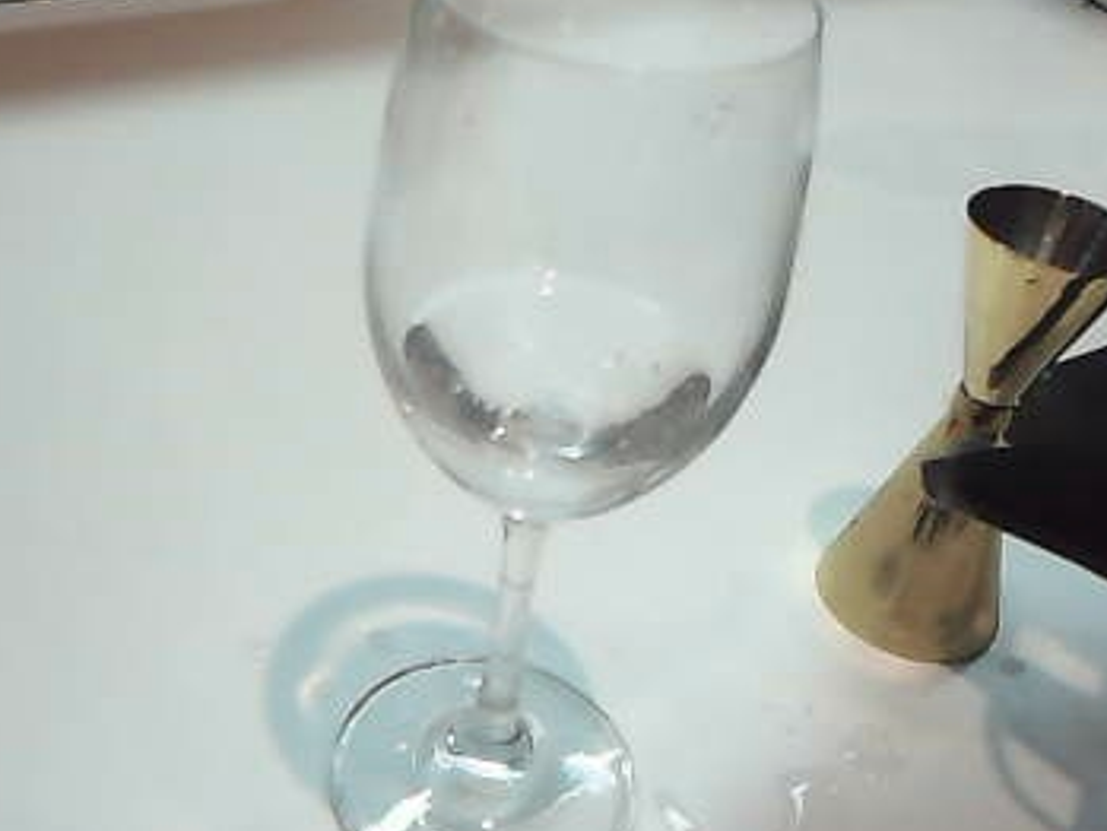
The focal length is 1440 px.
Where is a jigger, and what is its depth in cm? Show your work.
Pixel: (911, 575)
Edges: (887, 647), (1071, 198)
Span in pixels = sqrt((1071 - 887)^2 + (647 - 198)^2) = 485 px
Real span ≈ 13.2 cm
Depth = focal length * real span / span in pixels = 1440 * 13.2 / 485 = 39.2 cm
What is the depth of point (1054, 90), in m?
0.734
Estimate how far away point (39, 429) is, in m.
0.436
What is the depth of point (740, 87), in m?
0.218
